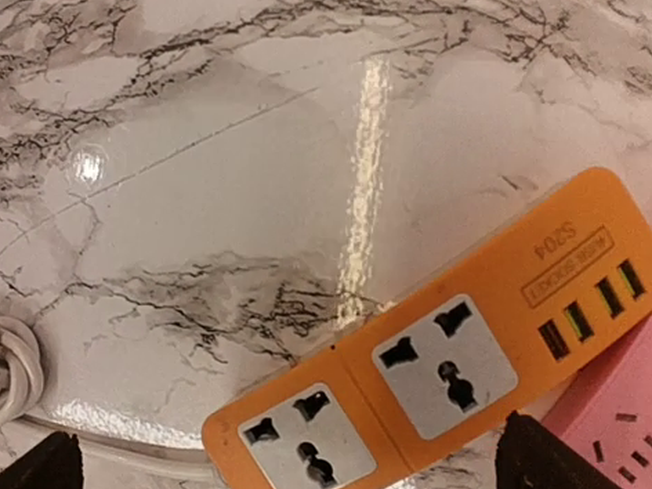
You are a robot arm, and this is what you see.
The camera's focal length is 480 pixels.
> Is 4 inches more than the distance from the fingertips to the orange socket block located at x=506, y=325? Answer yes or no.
yes
